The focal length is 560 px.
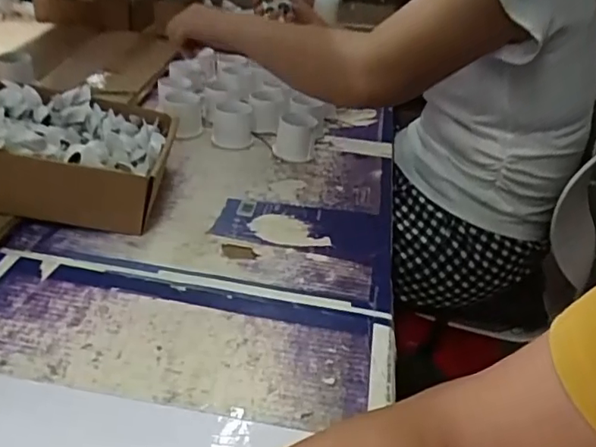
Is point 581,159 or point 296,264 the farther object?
point 581,159

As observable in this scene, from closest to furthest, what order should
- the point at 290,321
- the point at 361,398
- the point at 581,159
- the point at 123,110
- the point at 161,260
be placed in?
the point at 361,398
the point at 290,321
the point at 161,260
the point at 123,110
the point at 581,159

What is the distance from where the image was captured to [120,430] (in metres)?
0.371

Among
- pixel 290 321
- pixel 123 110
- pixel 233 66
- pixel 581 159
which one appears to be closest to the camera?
pixel 290 321

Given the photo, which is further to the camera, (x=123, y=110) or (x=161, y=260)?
(x=123, y=110)

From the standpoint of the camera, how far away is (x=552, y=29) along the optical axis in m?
0.670

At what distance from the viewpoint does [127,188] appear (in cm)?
52.2

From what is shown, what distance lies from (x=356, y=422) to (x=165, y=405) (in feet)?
0.472

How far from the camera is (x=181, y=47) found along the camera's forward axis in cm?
86.0

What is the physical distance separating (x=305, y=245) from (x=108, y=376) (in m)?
0.244

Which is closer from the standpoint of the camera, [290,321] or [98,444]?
[98,444]

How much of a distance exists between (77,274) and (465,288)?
57.1 cm

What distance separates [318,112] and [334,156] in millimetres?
79

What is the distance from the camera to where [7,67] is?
2.729ft

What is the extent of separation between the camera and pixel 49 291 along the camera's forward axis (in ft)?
1.560

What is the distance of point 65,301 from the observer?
1.541 ft

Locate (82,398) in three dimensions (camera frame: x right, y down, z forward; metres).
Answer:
(-0.151, 0.123, 0.389)

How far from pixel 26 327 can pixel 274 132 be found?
0.446m

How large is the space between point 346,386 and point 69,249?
296 millimetres

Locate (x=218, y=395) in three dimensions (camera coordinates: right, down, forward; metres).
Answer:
(-0.058, 0.125, 0.404)

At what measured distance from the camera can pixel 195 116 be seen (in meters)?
0.806

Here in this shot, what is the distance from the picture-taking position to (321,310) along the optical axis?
19.39 inches

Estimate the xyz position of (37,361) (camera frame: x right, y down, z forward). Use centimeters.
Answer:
(-19.3, 10.2, 41.2)
